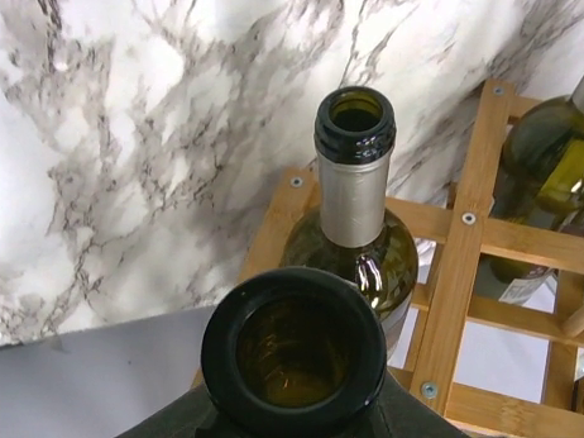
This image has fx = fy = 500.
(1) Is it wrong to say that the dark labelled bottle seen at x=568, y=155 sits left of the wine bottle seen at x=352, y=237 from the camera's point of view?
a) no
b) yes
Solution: b
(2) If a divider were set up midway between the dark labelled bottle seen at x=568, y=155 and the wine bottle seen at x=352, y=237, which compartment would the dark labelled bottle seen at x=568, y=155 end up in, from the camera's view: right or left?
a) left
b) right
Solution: b
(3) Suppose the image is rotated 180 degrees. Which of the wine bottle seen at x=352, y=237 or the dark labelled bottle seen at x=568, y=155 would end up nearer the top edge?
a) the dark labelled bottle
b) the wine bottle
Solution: b
